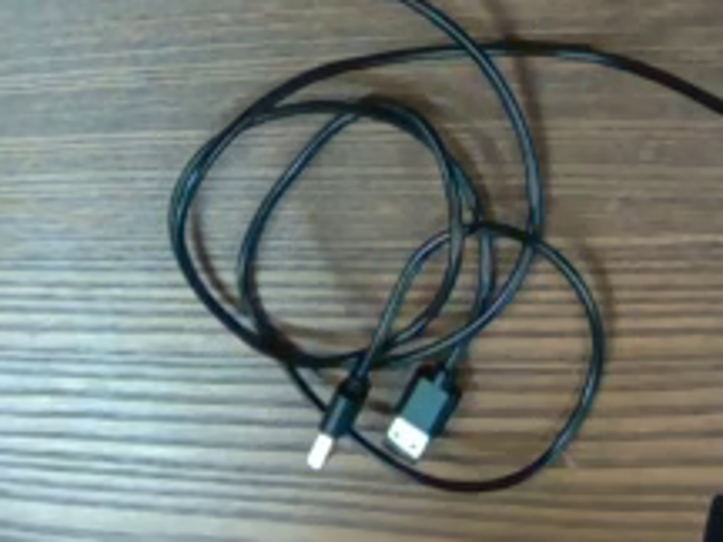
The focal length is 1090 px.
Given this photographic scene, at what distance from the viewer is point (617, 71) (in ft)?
0.938

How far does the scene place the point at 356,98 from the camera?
302 millimetres

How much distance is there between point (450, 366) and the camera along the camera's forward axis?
331 mm

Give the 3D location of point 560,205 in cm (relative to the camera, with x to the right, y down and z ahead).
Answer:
(5.3, -1.8, 30.6)

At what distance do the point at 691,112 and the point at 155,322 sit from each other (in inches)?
6.75

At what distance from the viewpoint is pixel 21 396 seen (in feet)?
1.227

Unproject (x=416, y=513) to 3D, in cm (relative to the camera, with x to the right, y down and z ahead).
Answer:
(1.6, 7.6, 36.2)

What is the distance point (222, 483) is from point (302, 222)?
10.4 centimetres

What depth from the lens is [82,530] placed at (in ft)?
1.301

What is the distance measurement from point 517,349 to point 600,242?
0.042 metres

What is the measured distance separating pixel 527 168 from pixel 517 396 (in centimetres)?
7.4

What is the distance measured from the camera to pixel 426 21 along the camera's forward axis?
0.288m

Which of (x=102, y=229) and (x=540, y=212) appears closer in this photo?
(x=540, y=212)

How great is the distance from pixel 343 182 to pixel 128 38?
7.5cm

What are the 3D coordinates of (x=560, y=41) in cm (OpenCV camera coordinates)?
(5.0, -5.9, 28.5)

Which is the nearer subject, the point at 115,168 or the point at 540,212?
the point at 540,212

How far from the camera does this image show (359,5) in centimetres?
28.9

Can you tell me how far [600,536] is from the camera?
13.87 inches

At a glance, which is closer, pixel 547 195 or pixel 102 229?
pixel 547 195

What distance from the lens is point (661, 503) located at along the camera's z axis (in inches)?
13.49

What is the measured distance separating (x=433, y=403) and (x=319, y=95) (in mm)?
99
